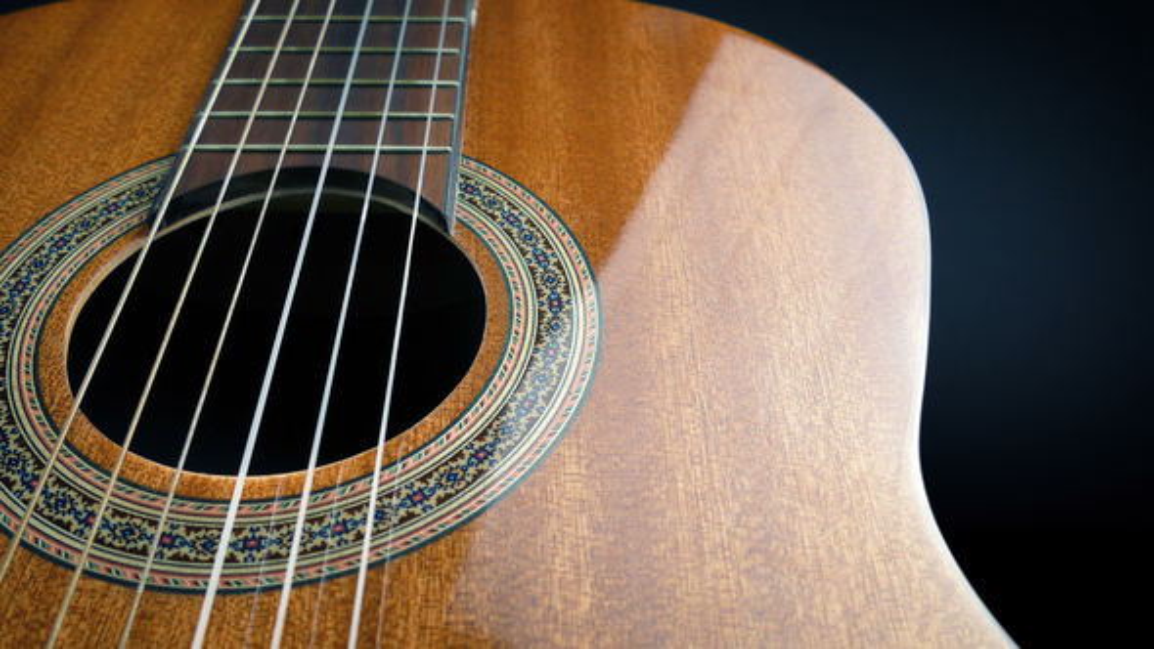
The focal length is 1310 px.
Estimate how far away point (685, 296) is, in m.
0.256
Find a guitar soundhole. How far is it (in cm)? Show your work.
Location: (304, 339)
Endpoints: (69, 374), (484, 296)
Size in the image = √((484 - 69)² + (374 - 296)²) = 422 px
Actual size ≈ 9.0 cm
Distance from the camera = focal length × actual size / size in the image = 1310 × 9.0 / 422 = 27.9 cm
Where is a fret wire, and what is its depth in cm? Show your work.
Location: (321, 149)
Endpoints: (194, 149), (450, 149)
Size in the image = 450 - 194 = 256 px
Actual size ≈ 5.4 cm
Distance from the camera = focal length × actual size / size in the image = 1310 × 5.4 / 256 = 27.6 cm
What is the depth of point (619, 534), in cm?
22.2
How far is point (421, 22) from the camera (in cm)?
31.7
